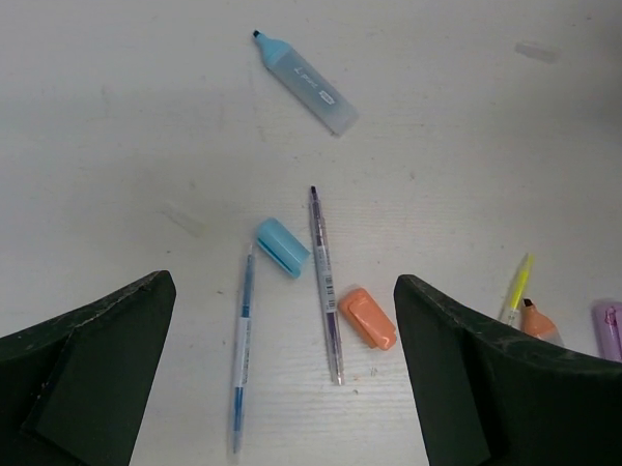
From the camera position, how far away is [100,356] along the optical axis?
0.095 metres

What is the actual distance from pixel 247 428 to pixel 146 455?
0.071m

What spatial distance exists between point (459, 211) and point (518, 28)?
0.166 m

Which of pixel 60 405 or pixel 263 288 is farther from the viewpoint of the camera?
pixel 263 288

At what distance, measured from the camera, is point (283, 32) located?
0.319m

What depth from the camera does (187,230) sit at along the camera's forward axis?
0.294 m

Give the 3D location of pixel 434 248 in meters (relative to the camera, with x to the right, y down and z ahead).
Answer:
(0.094, 0.012, 0.313)

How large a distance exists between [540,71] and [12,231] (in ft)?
1.401

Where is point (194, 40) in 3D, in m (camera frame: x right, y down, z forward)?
(-0.090, -0.148, 0.310)

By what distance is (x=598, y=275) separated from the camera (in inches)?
12.81

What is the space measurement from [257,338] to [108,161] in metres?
0.170

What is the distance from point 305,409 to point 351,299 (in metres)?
0.086

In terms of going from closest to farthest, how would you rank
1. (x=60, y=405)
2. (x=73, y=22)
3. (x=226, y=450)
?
(x=60, y=405) < (x=226, y=450) < (x=73, y=22)

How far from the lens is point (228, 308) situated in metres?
0.291

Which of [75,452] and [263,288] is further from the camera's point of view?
[263,288]

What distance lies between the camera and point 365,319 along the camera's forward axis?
11.33 inches

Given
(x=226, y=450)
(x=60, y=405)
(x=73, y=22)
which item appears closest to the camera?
(x=60, y=405)

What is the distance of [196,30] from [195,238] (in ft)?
0.531

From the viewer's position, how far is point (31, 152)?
0.288m

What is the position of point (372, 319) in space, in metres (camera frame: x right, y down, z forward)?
(0.043, 0.061, 0.288)

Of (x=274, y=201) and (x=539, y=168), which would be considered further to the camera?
(x=539, y=168)

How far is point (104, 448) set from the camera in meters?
0.097

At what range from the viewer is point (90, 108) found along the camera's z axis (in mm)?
296
